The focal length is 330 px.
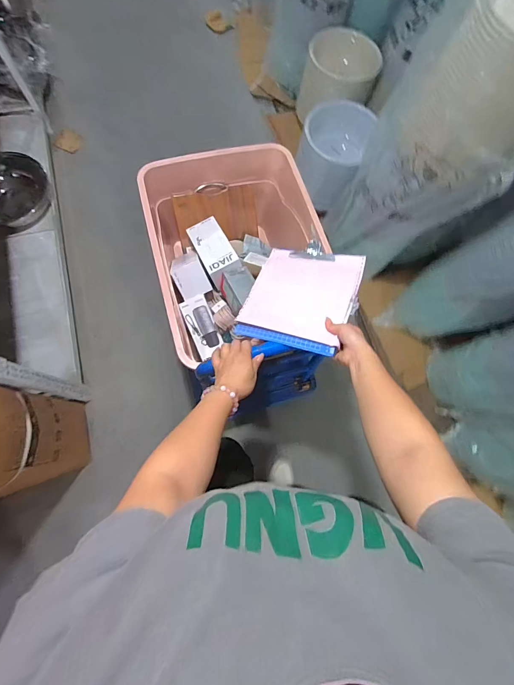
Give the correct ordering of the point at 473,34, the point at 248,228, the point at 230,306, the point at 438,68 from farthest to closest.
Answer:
the point at 248,228, the point at 230,306, the point at 438,68, the point at 473,34

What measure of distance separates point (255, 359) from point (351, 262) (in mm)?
360

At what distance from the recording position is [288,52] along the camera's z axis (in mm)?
1620

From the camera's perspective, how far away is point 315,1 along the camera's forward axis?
1.35 meters

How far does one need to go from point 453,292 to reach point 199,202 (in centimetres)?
102.7

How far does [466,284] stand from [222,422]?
43.76 inches

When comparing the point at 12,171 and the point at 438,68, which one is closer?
the point at 438,68

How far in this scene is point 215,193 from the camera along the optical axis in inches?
45.72

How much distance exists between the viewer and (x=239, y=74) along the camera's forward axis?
2063 mm

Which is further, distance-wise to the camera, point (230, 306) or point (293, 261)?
point (230, 306)

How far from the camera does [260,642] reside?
0.20m

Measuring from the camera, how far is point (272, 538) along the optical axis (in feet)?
0.92

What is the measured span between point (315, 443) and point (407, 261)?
916 millimetres

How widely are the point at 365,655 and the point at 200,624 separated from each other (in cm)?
9.3

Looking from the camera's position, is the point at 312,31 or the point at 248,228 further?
the point at 312,31

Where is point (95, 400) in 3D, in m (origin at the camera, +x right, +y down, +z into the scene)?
(-0.677, 0.233, 1.389)

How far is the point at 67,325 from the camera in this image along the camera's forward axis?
4.322ft

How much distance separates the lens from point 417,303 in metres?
1.46

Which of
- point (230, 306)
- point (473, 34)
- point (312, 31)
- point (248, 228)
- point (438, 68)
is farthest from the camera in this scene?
point (312, 31)

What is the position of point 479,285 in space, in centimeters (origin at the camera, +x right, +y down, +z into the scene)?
(77.3, -20.7, 114.6)

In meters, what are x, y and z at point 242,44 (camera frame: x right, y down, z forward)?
(-0.096, -1.942, 1.962)

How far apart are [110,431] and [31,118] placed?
151.4 cm

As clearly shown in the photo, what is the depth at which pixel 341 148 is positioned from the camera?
1448mm
